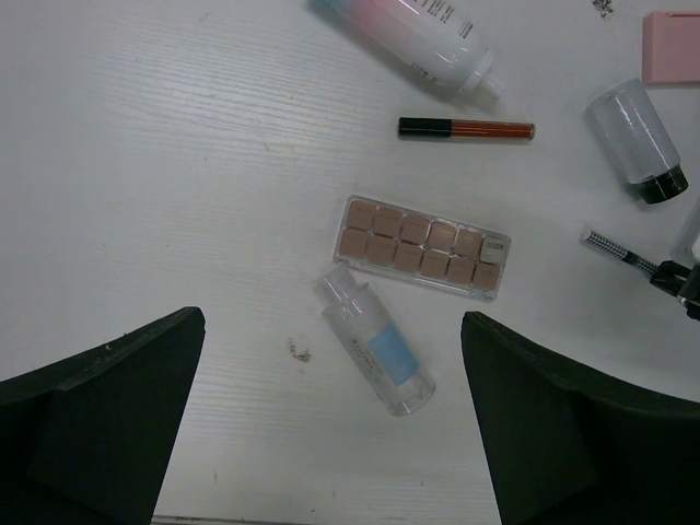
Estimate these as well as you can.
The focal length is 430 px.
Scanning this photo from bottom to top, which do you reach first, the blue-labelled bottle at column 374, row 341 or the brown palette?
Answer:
The blue-labelled bottle.
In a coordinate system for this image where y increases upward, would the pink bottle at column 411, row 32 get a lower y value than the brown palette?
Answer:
No.
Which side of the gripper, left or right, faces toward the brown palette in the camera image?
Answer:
Right.
